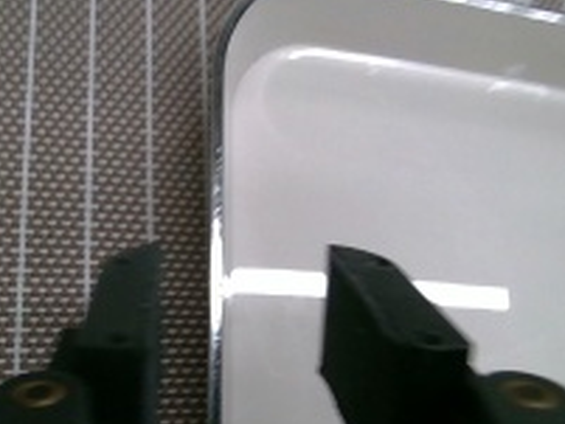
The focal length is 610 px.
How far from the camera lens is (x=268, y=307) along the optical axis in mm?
128

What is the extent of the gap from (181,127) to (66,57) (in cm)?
2.9

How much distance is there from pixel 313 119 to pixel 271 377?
2.38 inches

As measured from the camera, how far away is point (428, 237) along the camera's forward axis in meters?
0.149

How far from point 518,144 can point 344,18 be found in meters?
0.057

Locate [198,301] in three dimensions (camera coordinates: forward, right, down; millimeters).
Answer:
(123, -17, 18)

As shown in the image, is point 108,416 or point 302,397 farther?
point 302,397

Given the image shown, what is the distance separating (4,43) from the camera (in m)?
0.123

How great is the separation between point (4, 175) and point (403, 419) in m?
0.086

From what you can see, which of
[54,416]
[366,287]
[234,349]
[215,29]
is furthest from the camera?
[215,29]

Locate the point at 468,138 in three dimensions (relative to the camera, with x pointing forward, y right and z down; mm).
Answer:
(163, 45, -18)

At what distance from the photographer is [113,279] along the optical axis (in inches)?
3.33

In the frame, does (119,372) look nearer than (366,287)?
Yes

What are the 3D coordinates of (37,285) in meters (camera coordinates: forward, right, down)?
(0.112, -0.047, 0.014)

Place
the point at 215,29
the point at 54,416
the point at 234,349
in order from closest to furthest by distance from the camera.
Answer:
the point at 54,416, the point at 234,349, the point at 215,29

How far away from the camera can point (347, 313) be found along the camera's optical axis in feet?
0.303

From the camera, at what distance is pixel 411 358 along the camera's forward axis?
7.6 centimetres

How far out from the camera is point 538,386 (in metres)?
0.076

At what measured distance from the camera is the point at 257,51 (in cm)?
14.3

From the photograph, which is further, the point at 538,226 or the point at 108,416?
the point at 538,226

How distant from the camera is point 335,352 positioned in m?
0.097

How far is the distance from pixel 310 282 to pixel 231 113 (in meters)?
0.041
